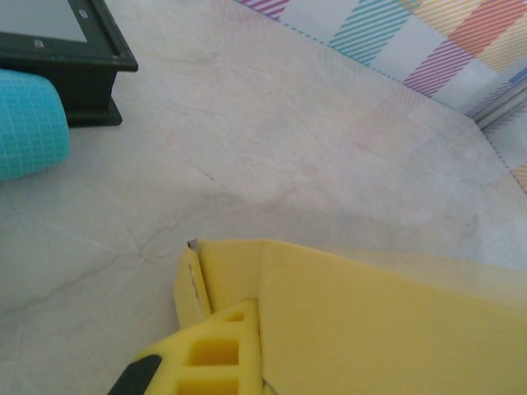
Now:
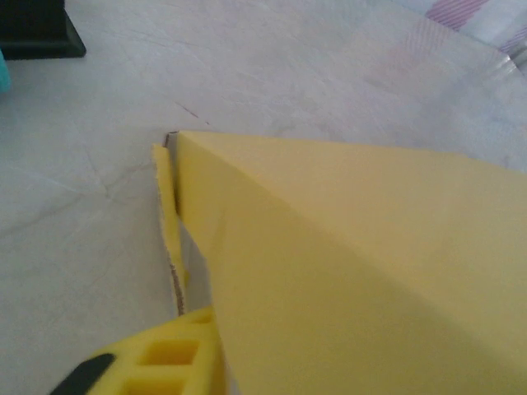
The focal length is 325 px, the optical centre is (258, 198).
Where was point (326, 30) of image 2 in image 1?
[321, 98]
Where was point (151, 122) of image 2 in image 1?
[176, 186]
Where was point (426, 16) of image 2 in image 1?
[404, 83]
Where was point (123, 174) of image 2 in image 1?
[153, 235]
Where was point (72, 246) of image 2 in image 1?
[111, 303]
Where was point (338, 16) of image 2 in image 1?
[330, 85]
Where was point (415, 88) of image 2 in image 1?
[397, 151]
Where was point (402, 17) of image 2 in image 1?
[384, 85]
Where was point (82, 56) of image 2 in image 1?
[118, 124]
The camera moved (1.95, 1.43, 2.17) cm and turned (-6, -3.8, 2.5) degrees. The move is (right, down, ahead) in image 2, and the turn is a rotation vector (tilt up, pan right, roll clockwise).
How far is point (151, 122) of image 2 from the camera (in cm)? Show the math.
In image 1: (176, 186)
Lens distortion: small
Corrected for the turn = (176, 186) rotated by (6, 3.8, -2.5) degrees = (197, 155)
Shift in x = 197 − 151 = 46 px
Pixels from centre = 197 − 258 = -61 px
Depth = (focal length × move right − pixels from centre × move ahead) ÷ shift = (325 × 1.95 − (-61) × 2.17) ÷ 46 = (633.75 − (-132.37)) ÷ 46 = 766.12 ÷ 46 = 16.7 cm
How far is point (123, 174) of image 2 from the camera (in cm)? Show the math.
In image 1: (153, 235)
Lens distortion: small
Corrected for the turn = (153, 235) rotated by (6, 3.8, -2.5) degrees = (178, 204)
Shift in x = 178 − 123 = 55 px
Pixels from centre = 178 − 258 = -80 px
Depth = (focal length × move right − pixels from centre × move ahead) ÷ shift = (325 × 1.95 − (-80) × 2.17) ÷ 55 = (633.75 − (-173.6)) ÷ 55 = 807.35 ÷ 55 = 14.7 cm
